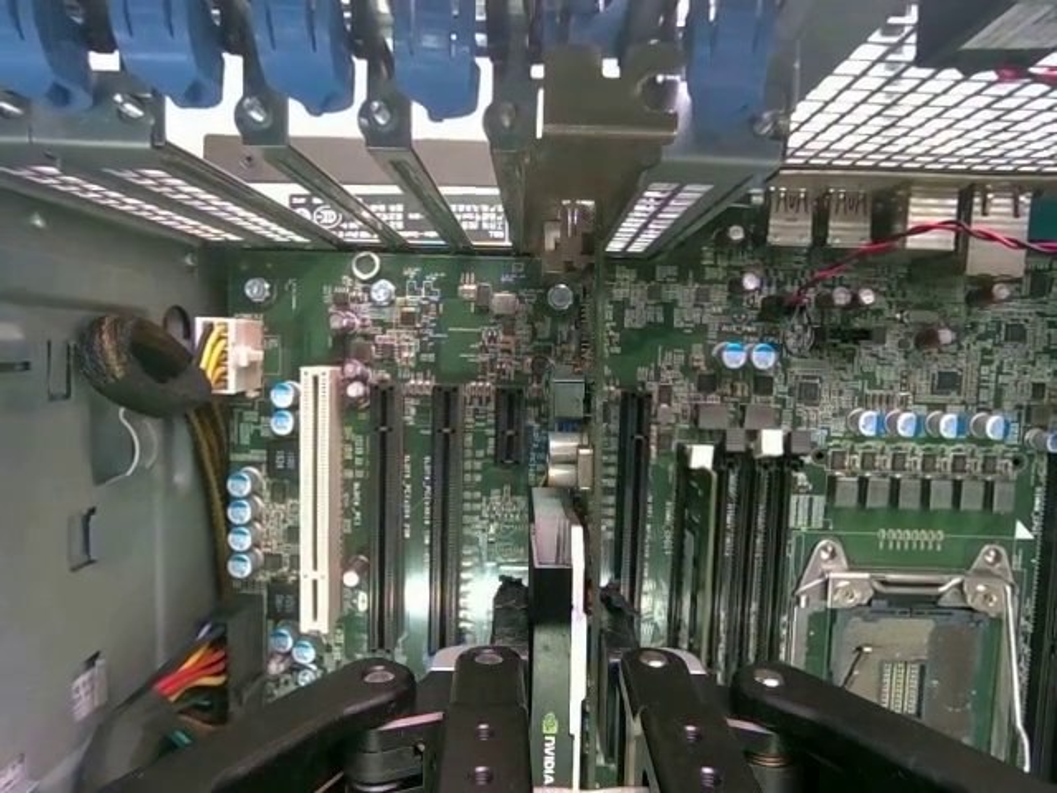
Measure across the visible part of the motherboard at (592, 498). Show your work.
Actual size ≈ 27.0 cm
Opposite edges: (233, 501), (1044, 496)
Size in the image = √((1044 − 233)² + (501 − 496)²) = 811 px
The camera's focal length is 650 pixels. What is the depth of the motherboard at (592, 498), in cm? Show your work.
Depth = focal length × actual size / size in the image = 650 × 27.0 / 811 = 21.6 cm
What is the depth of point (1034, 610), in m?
0.217
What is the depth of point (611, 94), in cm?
9.9
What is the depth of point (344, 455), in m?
0.216
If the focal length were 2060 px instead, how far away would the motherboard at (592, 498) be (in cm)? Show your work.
Depth = focal length × actual size / size in the image = 2060 × 27.0 / 811 = 68.6 cm
